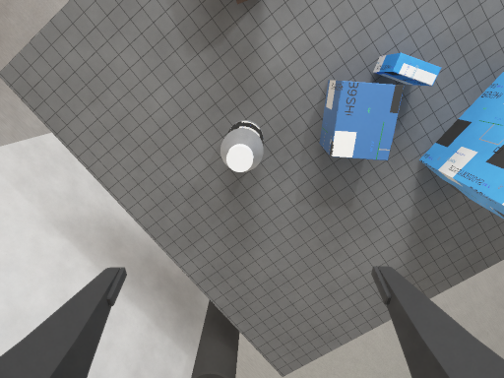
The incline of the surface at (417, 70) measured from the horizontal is 0 deg.
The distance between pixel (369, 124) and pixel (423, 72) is 86 millimeters.
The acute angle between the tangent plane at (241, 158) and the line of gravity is 90 deg.
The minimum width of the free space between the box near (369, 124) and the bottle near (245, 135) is 85 millimeters.
